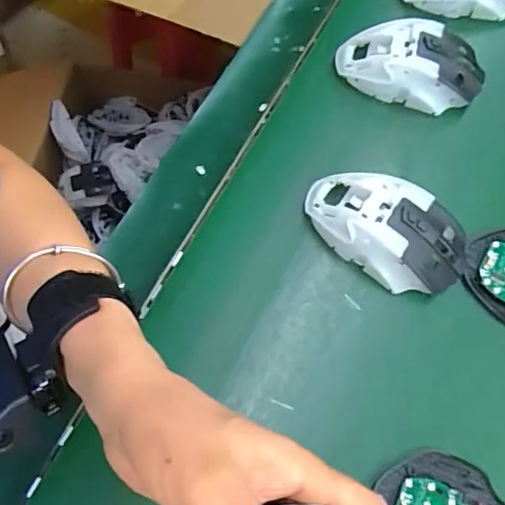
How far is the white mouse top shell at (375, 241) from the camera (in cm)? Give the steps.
Endpoints: (315, 181), (456, 281)
Real span ≈ 12.3 cm
Apparent span = √((456 − 315)² + (281 − 181)²) = 173 px
Focal length ≈ 520 px
Distance from the camera = focal length × real span ÷ apparent span = 520 × 12.3 ÷ 173 = 37.0 cm
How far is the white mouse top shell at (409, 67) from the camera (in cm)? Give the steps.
Endpoints: (338, 47), (482, 86)
Real span ≈ 12.4 cm
Apparent span = √((482 − 338)² + (86 − 47)²) = 149 px
Distance from the camera = focal length × real span ÷ apparent span = 520 × 12.4 ÷ 149 = 43.3 cm
